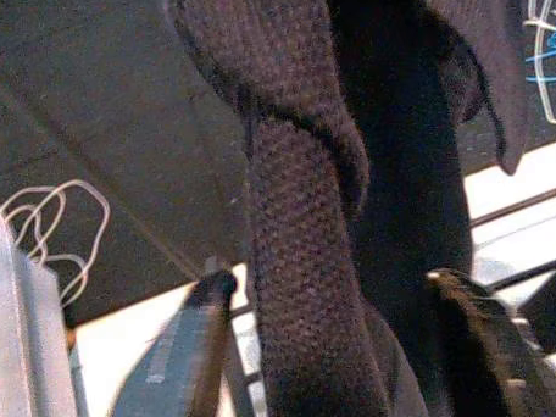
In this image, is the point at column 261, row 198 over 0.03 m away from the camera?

yes

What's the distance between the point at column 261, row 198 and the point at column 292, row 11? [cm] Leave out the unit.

2.6

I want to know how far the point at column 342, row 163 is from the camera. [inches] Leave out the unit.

2.9

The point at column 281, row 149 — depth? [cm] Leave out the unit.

7.1

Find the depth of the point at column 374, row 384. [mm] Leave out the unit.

78

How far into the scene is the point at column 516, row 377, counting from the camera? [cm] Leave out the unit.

7.1

